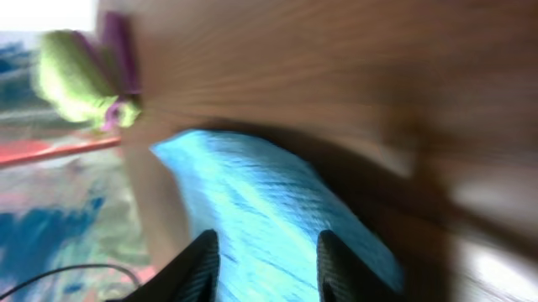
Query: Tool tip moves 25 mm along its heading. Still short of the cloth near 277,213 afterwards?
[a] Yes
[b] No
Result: a
